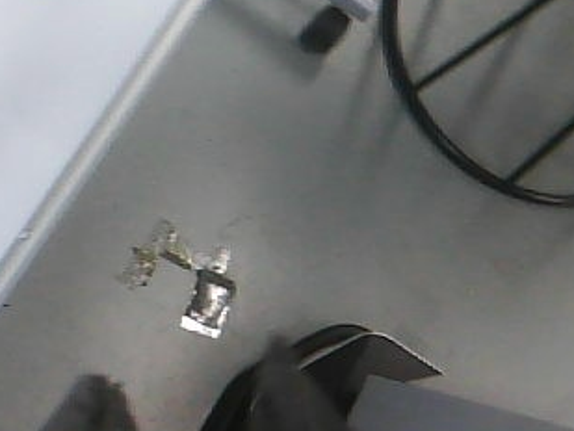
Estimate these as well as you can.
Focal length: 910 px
Seen from the camera, pixel 106,103 lies at a depth of 0.42 m.
The distance from the camera to pixel 405,303 is 1.20 m.
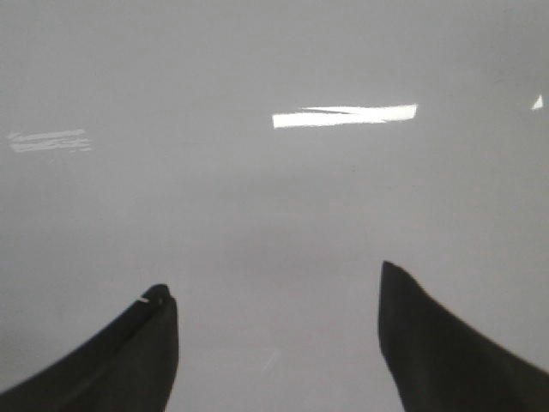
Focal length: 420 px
Seen from the camera, pixel 338,201 lies at a depth of 0.40 m.
The distance from the camera to pixel 19,158 is 0.42 m.
